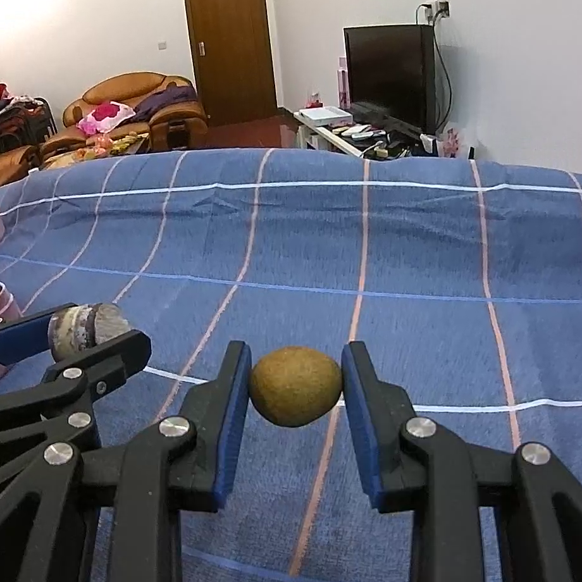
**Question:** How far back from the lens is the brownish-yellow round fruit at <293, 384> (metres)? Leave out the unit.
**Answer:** 0.106

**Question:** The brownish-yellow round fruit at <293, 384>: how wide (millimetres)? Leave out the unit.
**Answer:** 28

